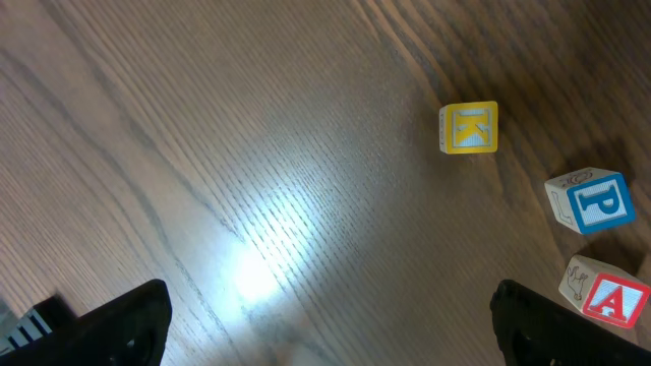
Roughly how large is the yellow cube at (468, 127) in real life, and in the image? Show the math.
True size ≈ 3.0 cm
Opposite edges: (468, 103), (468, 153)
Size in the image = 153 − 103 = 50 px
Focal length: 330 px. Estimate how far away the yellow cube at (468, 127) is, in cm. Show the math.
Distance = focal length × true size / size in the image = 330 × 3.0 / 50 = 19.8 cm
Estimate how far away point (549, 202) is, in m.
0.224
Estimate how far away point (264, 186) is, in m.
0.264
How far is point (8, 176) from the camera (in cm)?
31.6
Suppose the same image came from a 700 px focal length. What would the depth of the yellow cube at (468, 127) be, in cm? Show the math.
Distance = focal length × true size / size in the image = 700 × 3.0 / 50 = 42.0 cm
